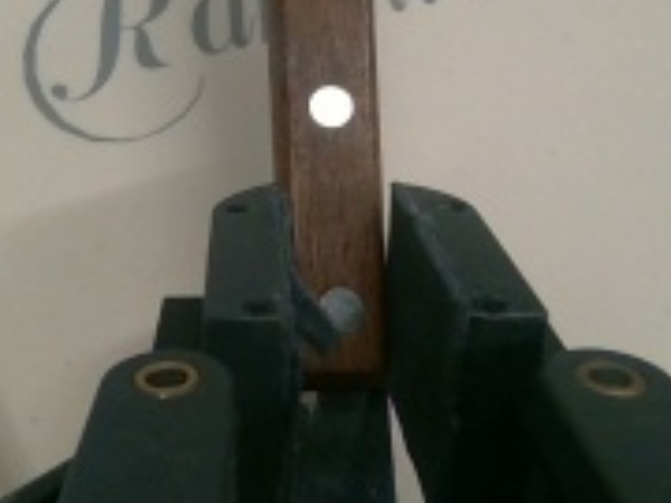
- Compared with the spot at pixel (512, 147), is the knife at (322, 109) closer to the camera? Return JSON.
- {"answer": true}
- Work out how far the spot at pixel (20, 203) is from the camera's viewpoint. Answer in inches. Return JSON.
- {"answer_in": 4.6}
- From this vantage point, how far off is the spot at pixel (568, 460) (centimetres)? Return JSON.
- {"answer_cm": 6.8}
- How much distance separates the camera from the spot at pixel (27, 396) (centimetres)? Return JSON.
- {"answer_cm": 10.8}
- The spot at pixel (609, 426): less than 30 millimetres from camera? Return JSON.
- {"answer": false}
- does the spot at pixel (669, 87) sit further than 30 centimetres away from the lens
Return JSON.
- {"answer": false}
